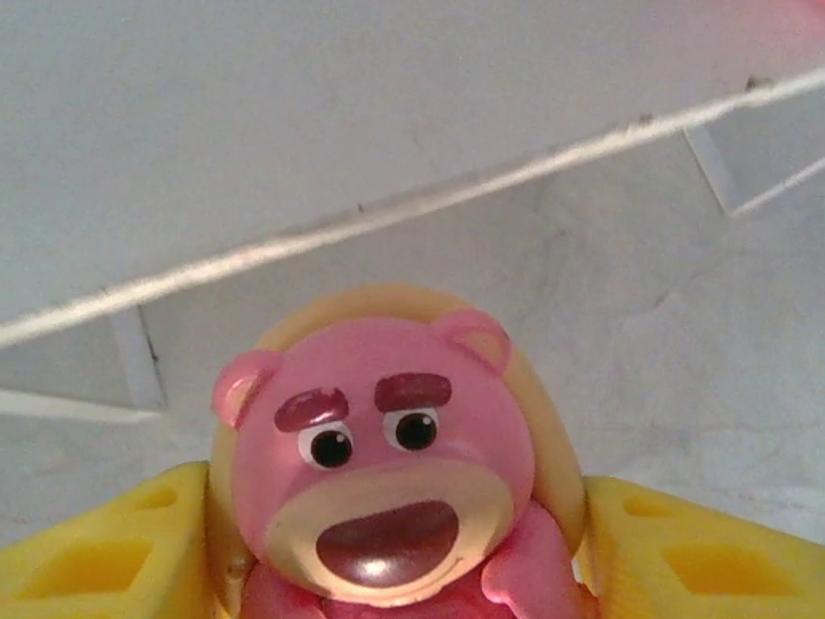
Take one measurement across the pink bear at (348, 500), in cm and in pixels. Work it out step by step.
Physical size: about 3.5 cm
Edge pixels: (236, 513), (531, 479)
Size in the image = sqrt((531 - 236)^2 + (513 - 479)^2) = 297 px
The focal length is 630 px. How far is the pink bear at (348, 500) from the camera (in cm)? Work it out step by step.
Distance from the camera = focal length * physical size / size in the image = 630 * 3.5 / 297 = 7.4 cm
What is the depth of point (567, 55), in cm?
12.7
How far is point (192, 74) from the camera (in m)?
0.119
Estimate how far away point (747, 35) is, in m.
0.133
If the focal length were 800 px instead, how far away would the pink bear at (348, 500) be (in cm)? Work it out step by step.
Distance from the camera = focal length * physical size / size in the image = 800 * 3.5 / 297 = 9.4 cm
